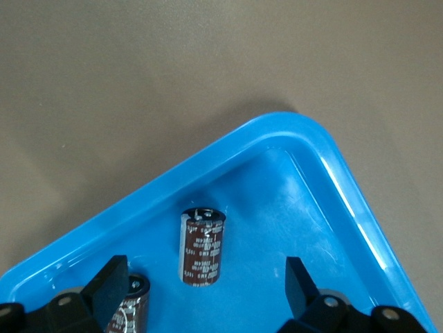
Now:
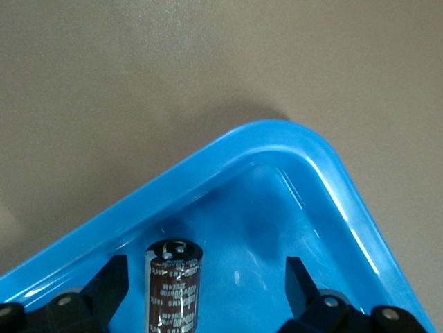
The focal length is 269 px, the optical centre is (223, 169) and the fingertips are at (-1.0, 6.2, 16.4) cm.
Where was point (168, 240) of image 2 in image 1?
[198, 207]
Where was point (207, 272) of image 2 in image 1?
[228, 234]
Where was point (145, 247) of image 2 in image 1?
[179, 212]
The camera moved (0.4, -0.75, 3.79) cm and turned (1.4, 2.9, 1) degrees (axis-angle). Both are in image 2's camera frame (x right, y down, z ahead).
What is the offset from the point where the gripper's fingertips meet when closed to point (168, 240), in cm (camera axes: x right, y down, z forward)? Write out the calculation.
In image 1: (198, 207)
Lens distortion: small
Corrected for the turn = (198, 207) rotated by (-1.4, -2.9, -1) degrees = (185, 215)
Shift in y = 215 - 240 = -25 px
Pixels from centre = 215 - 169 = 46 px
Depth = (focal length * move down - pixels from centre * move ahead) / shift = (269 * (-0.75) - 46 * 3.79) / (-25) = (-201.75 - 174.34) / (-25) = -376.09 / (-25) = 15.0 cm
Right of the camera = (x - centre x) * depth / focal length = (168 - 223) * 15.0 / 269 = -3.1 cm
Down from the camera = (y - centre y) * depth / focal length = (240 - 169) * 15.0 / 269 = 4.0 cm
From the fingertips = (right, down, depth) - fingertips = (-3.1, 4.0, 15.0) - (-1.0, 6.2, 16.4) = (-2.1, -2.2, -1.4) cm
Between the fingers? no
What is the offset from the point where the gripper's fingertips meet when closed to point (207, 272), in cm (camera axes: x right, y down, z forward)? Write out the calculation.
In image 1: (228, 234)
Lens distortion: small
Corrected for the turn = (228, 234) rotated by (-1.4, -2.9, -1) degrees = (216, 241)
Shift in y = 241 - 272 = -31 px
Pixels from centre = 241 - 169 = 72 px
Depth = (focal length * move down - pixels from centre * move ahead) / shift = (269 * (-0.75) - 72 * 3.79) / (-31) = (-201.75 - 272.88) / (-31) = -474.63 / (-31) = 15.3 cm
Right of the camera = (x - centre x) * depth / focal length = (207 - 223) * 15.3 / 269 = -0.9 cm
Down from the camera = (y - centre y) * depth / focal length = (272 - 169) * 15.3 / 269 = 5.9 cm
From the fingertips = (right, down, depth) - fingertips = (-0.9, 5.9, 15.3) - (-1.0, 6.2, 16.4) = (0.1, -0.3, -1.1) cm
Between the fingers? yes
